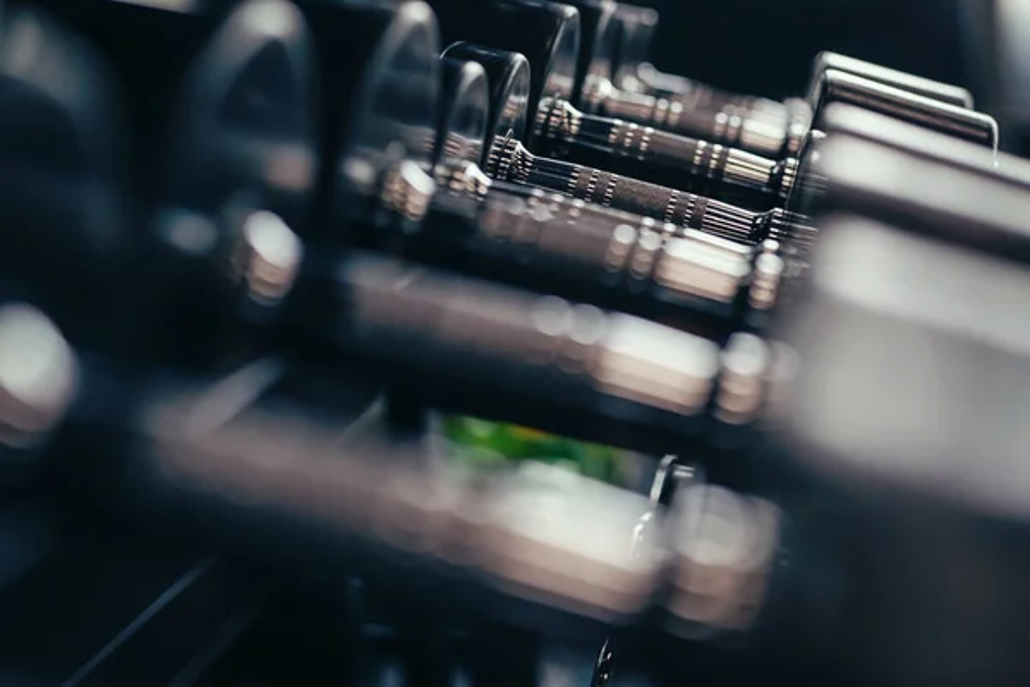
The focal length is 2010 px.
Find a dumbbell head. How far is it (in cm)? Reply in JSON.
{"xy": [886, 79], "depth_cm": 102.0}
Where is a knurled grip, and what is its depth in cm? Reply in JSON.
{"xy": [625, 193], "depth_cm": 85.6}
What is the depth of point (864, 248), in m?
0.637
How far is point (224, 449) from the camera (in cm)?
60.5
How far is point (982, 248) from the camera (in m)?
0.643
